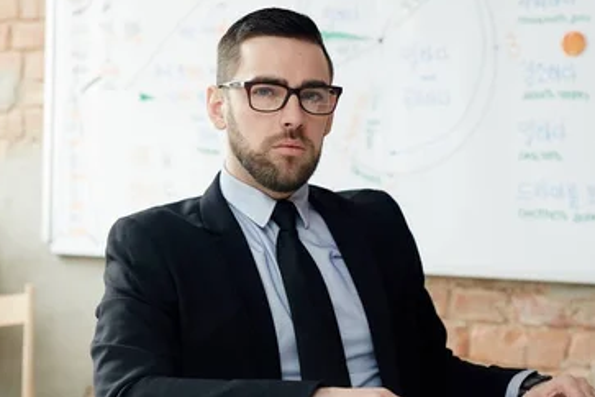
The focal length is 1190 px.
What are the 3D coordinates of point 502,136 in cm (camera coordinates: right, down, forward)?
(54, -16, 322)

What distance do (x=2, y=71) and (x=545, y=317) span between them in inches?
78.7

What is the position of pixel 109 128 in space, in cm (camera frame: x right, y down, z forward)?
(-61, -23, 384)

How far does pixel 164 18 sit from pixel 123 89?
0.87ft

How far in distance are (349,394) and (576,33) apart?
1.85 m

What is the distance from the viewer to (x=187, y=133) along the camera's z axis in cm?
370

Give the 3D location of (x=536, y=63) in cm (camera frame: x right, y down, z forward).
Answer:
(63, -35, 318)

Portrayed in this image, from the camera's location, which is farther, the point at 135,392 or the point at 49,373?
the point at 49,373

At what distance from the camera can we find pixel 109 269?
1.93m

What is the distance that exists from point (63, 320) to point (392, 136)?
132cm

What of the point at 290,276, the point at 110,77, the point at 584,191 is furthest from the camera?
the point at 110,77

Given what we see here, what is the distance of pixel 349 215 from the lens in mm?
2187

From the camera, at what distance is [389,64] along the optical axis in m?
3.38

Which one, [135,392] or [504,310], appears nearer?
[135,392]

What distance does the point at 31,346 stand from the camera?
368 centimetres

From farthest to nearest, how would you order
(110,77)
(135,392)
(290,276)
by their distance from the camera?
(110,77)
(290,276)
(135,392)

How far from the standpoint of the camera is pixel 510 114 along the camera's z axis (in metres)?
3.21

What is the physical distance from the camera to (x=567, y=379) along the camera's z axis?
1.83 metres

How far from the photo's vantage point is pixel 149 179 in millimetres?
3761

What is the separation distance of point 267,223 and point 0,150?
7.30ft

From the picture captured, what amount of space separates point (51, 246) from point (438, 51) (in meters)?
1.46

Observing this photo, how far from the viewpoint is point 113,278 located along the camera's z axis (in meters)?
1.90

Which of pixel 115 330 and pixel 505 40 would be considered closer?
pixel 115 330
